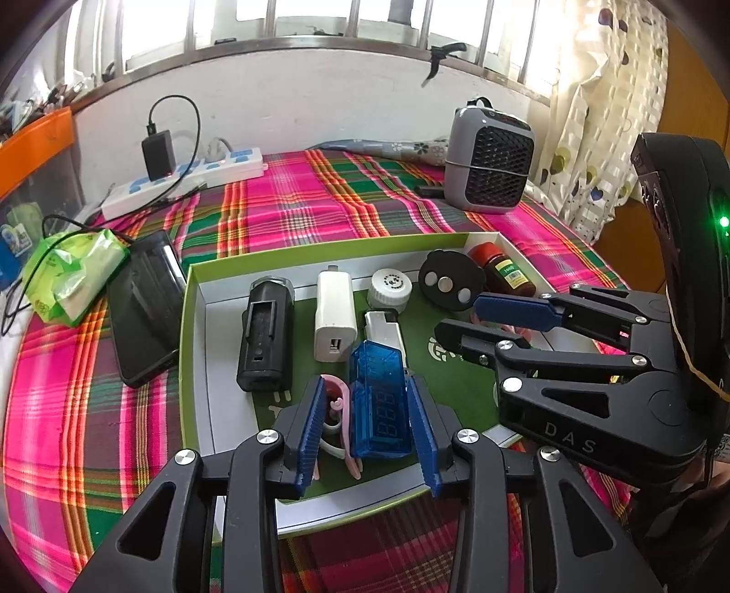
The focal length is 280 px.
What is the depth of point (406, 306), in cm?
19.2
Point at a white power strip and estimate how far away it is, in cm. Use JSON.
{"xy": [183, 183], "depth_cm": 29.1}
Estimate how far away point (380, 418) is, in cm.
11.3
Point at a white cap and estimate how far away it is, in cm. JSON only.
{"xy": [390, 288], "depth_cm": 17.5}
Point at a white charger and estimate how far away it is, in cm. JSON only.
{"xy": [336, 319], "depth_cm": 13.3}
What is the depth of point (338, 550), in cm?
9.4
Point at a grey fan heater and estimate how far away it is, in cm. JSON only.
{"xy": [488, 164], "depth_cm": 26.4}
